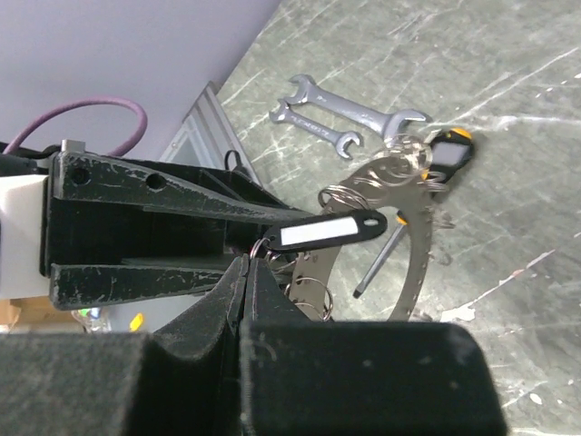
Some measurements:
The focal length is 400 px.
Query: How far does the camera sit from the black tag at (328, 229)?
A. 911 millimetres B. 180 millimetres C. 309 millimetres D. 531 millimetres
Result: B
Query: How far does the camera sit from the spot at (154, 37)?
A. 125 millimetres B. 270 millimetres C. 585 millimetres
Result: C
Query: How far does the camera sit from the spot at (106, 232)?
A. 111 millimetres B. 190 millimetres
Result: B
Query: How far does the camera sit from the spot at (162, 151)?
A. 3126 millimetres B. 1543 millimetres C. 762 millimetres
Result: C
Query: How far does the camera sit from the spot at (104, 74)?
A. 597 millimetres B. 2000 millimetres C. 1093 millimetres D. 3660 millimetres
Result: A
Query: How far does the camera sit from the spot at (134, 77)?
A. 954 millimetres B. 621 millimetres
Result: B
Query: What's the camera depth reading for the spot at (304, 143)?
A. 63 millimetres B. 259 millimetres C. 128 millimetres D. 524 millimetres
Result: D
